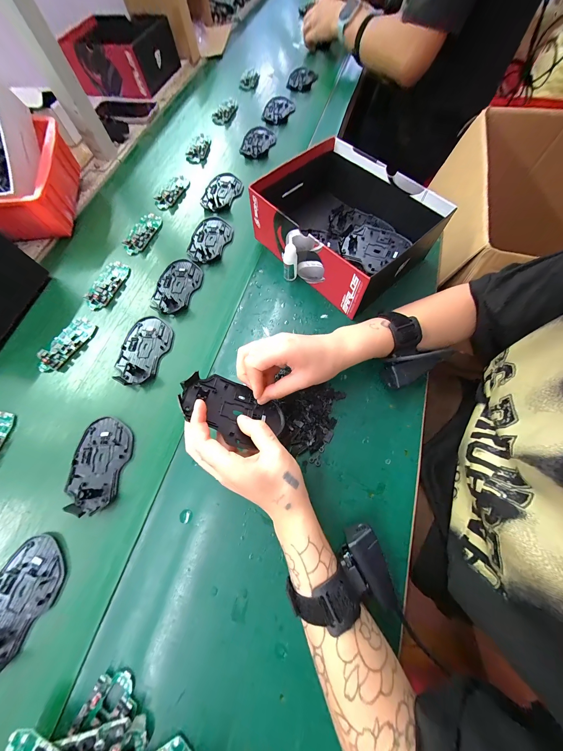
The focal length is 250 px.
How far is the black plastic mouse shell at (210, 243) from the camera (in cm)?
45.9
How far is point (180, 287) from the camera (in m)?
0.412
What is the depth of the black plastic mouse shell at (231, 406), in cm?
27.5
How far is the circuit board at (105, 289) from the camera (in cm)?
42.8
